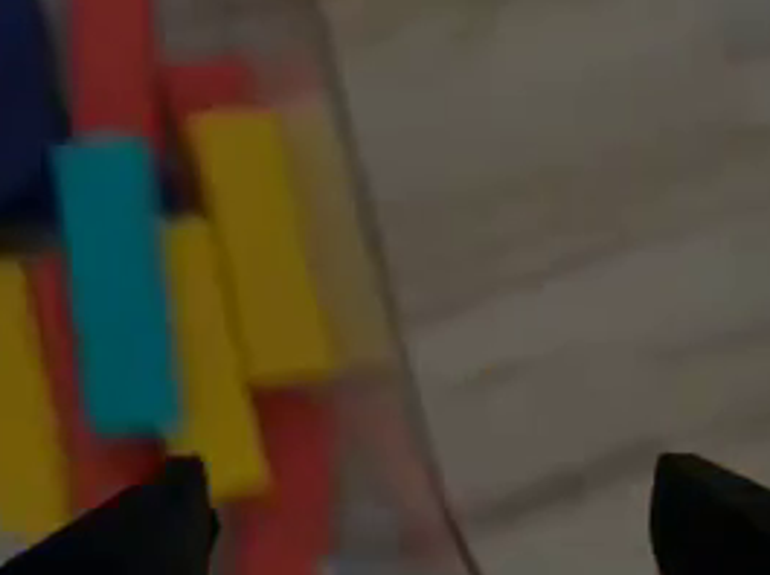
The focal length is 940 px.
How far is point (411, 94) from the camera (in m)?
0.302
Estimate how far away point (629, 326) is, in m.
0.305
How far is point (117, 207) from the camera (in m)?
0.245
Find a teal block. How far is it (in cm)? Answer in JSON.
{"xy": [103, 169], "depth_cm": 24.5}
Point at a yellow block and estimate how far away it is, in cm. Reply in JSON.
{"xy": [239, 477], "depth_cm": 25.1}
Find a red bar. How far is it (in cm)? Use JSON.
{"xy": [108, 463], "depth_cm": 25.3}
